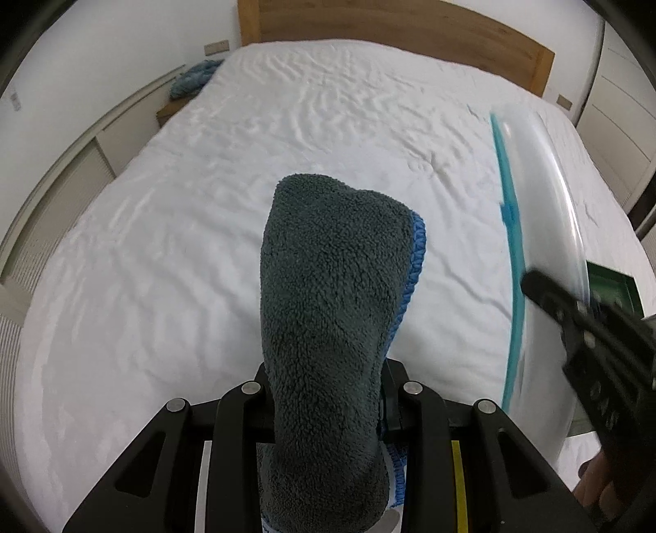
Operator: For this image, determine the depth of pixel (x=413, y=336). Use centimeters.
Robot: Roughly 23.0 cm
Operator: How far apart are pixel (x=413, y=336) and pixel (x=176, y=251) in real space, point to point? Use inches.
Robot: Roughly 11.4 in
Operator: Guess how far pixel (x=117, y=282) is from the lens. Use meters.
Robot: Roughly 0.249 m
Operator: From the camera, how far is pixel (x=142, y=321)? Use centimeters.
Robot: Roughly 22.6 cm
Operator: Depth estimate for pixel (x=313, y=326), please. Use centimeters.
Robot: Roughly 6.8 cm
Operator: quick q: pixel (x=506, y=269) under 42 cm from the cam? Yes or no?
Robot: Yes
